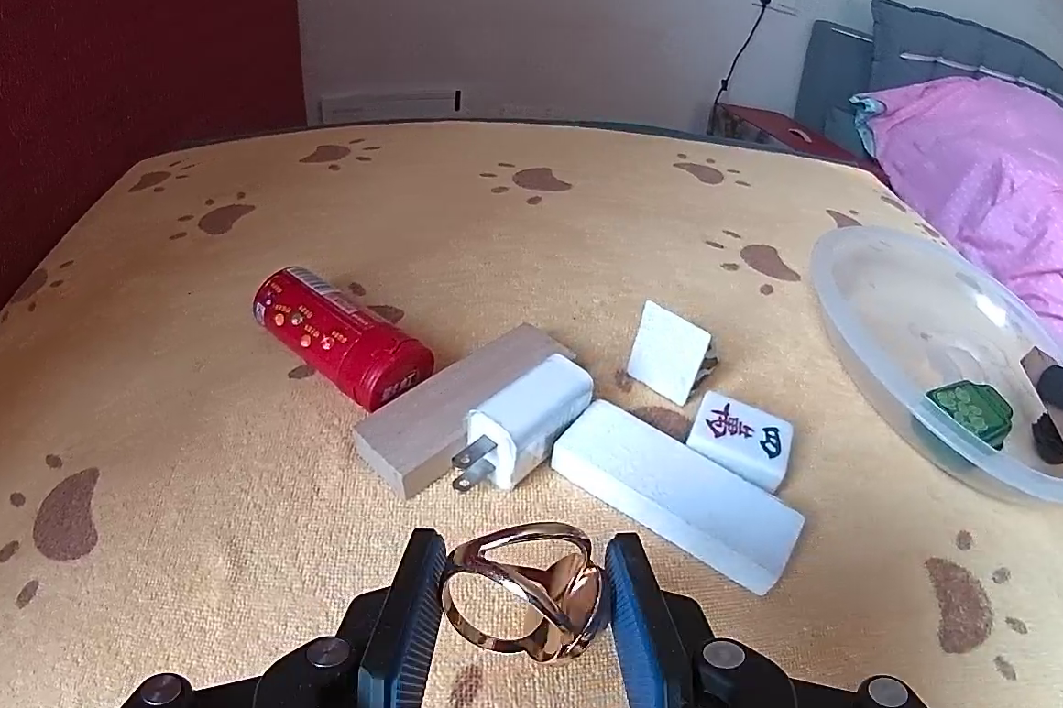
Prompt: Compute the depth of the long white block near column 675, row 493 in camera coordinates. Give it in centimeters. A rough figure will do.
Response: 18 cm.

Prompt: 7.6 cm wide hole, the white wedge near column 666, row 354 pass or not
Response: Yes.

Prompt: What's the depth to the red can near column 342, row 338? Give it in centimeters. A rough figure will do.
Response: 20 cm.

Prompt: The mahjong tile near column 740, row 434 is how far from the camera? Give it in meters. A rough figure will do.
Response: 0.20 m.

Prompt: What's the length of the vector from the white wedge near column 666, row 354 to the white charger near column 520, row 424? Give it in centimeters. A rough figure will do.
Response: 7 cm.

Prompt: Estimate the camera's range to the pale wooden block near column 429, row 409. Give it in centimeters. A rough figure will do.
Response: 20 cm.

